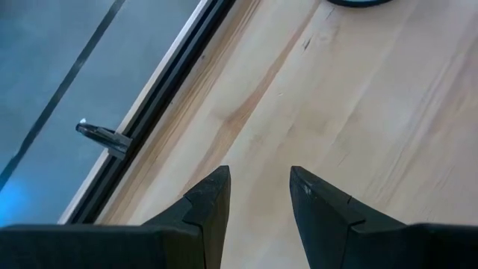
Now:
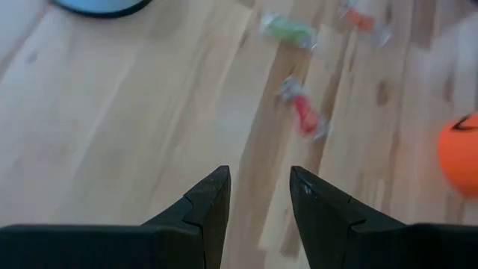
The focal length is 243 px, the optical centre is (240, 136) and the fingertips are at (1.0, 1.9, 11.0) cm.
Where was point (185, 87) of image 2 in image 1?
[451, 71]
